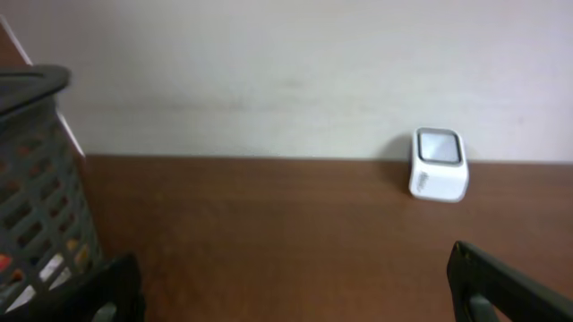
Prompt: How far are the tips of the gripper jaws from the gray basket seen at (x=50, y=250)?
Response: Distance is 11.3 in.

